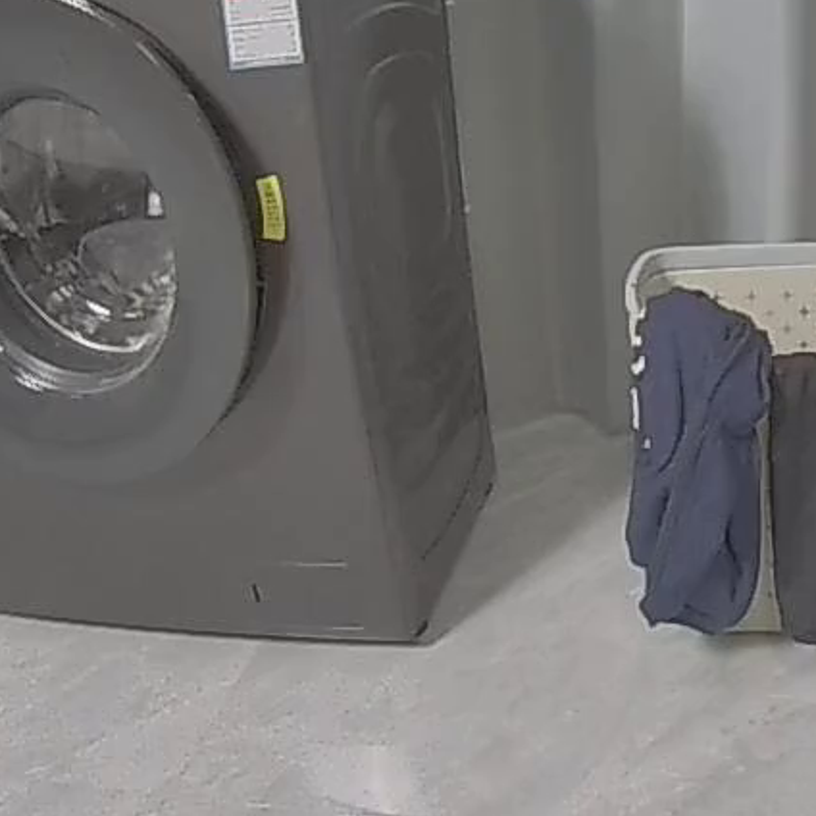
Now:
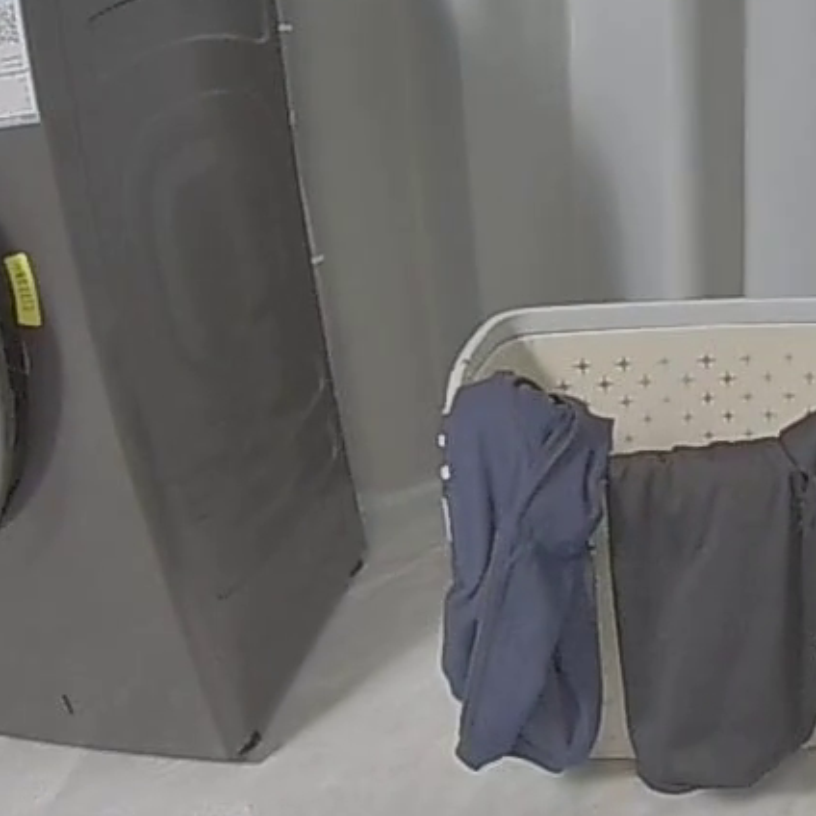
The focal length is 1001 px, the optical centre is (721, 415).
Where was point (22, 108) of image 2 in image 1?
[286, 51]
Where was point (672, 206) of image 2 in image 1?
[777, 167]
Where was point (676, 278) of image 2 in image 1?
[780, 230]
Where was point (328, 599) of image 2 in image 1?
[470, 514]
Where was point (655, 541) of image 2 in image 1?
[809, 427]
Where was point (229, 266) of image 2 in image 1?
[417, 205]
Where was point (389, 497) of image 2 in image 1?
[514, 430]
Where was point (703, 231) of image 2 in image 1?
[800, 192]
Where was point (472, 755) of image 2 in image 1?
[652, 611]
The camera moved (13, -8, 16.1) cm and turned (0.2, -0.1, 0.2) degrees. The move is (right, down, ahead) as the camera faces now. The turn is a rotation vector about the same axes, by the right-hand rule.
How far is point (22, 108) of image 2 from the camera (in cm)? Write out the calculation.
Match in image 1: (286, 51)
Lens distortion: too large to triangulate
Depth by eye ~ 59.1 cm
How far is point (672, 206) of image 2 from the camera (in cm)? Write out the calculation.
Match in image 1: (777, 167)
Lens distortion: small
Without the rotation = (777, 167) rotated by (-0.2, 0.1, -0.2) degrees = (778, 170)
Shift in x = 778 - 672 = 106 px
Pixels from centre = 778 - 721 = 57 px
Depth = (focal length * move right - pixels from centre * move ahead) / shift = (1001 * 13 - 57 * 16.1) / 106 = (13013 - 917.7) / 106 = 12095.3 / 106 = 114.1 cm
